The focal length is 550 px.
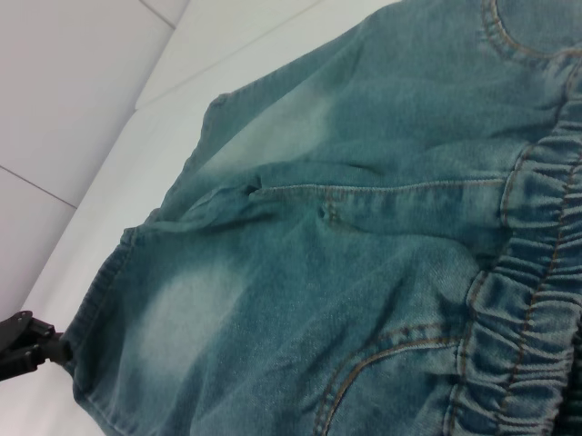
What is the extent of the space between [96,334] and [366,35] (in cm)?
38.2

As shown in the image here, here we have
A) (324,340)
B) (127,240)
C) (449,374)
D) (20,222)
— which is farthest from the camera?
(20,222)

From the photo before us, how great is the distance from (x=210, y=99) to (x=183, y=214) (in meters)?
0.214

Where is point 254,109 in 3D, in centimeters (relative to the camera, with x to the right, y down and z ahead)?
(-4.2, -10.8, 54.0)

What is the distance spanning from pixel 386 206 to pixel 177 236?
0.903 feet

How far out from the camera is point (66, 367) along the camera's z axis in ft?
1.810

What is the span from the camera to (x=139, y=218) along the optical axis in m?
0.661

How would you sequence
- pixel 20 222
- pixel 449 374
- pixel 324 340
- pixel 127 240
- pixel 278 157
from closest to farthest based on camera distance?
pixel 449 374 → pixel 324 340 → pixel 278 157 → pixel 127 240 → pixel 20 222

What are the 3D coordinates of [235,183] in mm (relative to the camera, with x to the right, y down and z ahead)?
(-48, -28, 439)

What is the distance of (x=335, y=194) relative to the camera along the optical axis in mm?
344

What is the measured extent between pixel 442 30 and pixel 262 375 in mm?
230

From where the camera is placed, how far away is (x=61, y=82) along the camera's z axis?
0.930 metres

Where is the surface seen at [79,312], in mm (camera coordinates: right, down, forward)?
(-221, 94, 565)

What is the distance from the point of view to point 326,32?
0.524 m

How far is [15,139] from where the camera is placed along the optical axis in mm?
886

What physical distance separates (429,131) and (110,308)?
1.275ft

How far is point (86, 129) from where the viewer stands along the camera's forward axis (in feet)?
3.137

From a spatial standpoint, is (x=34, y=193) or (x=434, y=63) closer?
(x=434, y=63)

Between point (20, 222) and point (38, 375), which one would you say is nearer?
point (38, 375)

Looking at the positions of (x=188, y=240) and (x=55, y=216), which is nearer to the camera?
(x=188, y=240)

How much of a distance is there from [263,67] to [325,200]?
30.1cm

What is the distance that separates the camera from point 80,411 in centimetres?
51.0

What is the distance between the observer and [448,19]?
1.090ft
